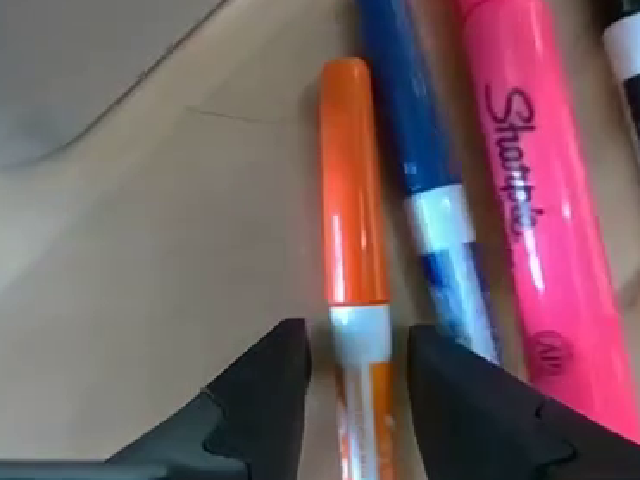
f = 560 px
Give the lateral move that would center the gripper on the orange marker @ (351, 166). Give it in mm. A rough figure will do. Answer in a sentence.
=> Compared with the fingertips, the orange marker @ (351, 166) sits off to the side by 4 mm to the left.
